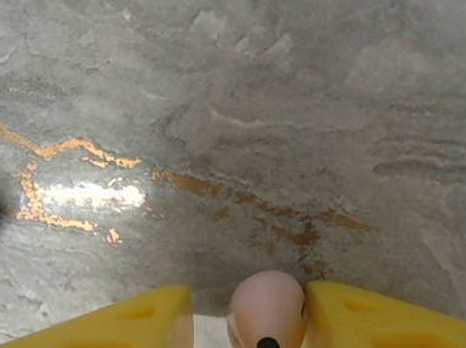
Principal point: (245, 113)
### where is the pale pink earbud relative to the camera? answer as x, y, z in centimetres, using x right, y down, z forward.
(0.3, 3.6, 8.4)

